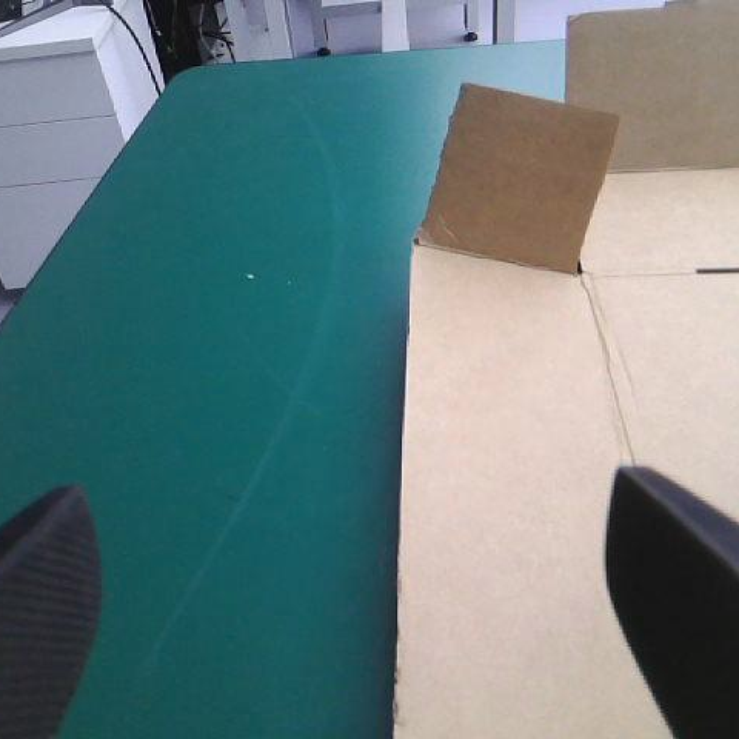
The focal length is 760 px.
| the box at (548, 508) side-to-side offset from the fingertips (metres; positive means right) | +0.087 |
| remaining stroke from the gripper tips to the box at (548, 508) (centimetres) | 17.3 |
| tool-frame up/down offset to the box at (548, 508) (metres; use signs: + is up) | -0.112 |
